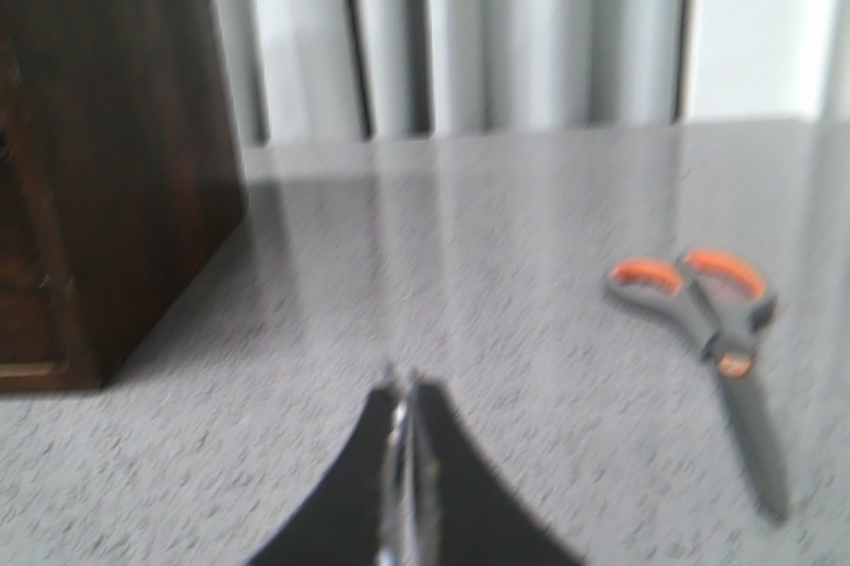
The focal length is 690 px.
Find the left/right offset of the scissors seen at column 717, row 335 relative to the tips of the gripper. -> right 5.5 inches
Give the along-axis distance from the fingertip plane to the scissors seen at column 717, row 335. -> approx. 6.9 inches
